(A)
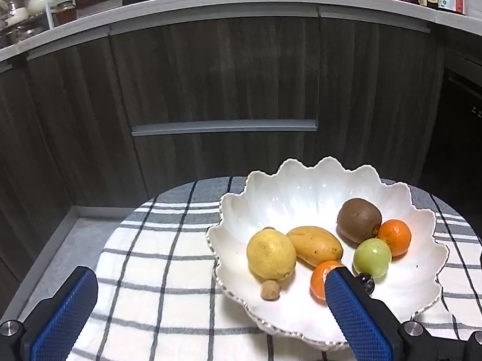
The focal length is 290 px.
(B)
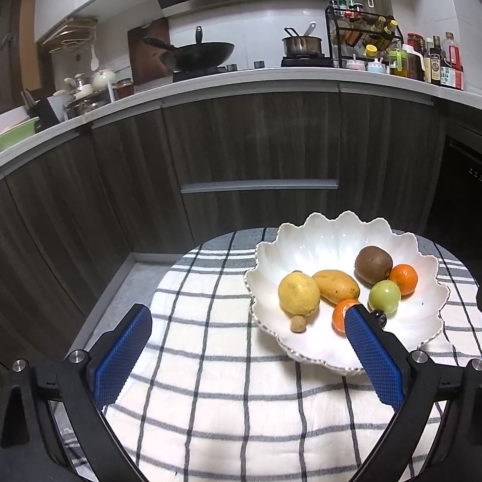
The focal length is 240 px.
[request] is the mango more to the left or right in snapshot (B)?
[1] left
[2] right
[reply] [2] right
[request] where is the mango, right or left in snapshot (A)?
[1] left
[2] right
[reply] [2] right
